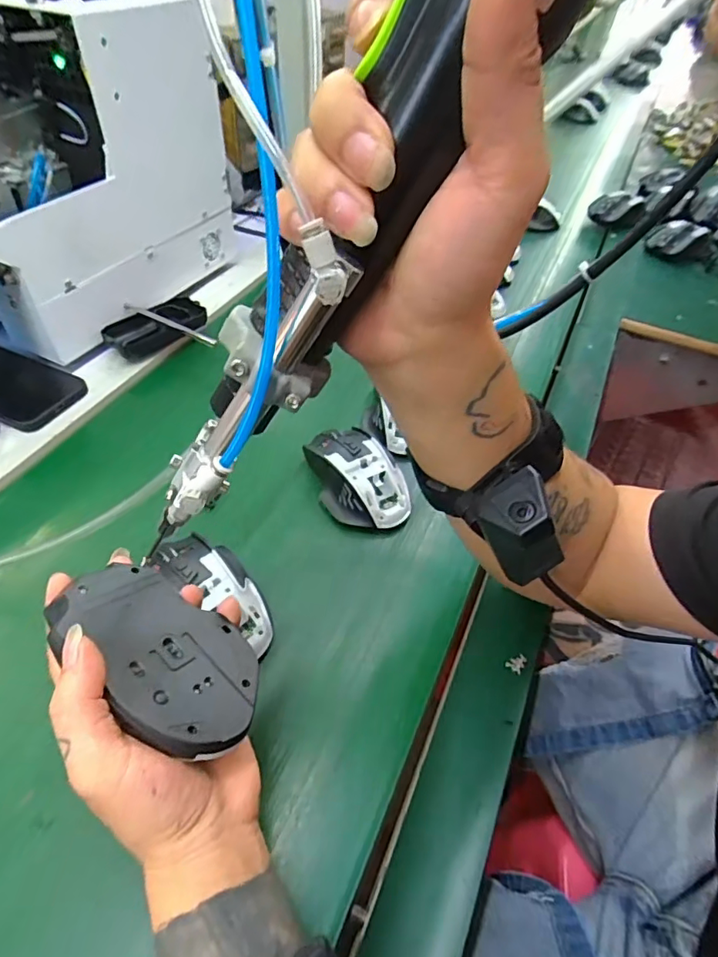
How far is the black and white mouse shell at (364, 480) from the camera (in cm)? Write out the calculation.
Edge pixels: (346, 429), (382, 532)
True size ≈ 9.7 cm
Size in the image = √((382 - 346)² + (532 - 429)²) = 109 px
Focal length ≈ 530 px
Distance from the camera = focal length × true size / size in the image = 530 × 9.7 / 109 = 47.2 cm
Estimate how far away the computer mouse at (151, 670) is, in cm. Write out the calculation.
Edge pixels: (82, 576), (238, 743)
True size ≈ 11.8 cm
Size in the image = √((238 - 82)² + (743 - 576)²) = 229 px
Distance from the camera = focal length × true size / size in the image = 530 × 11.8 / 229 = 27.3 cm
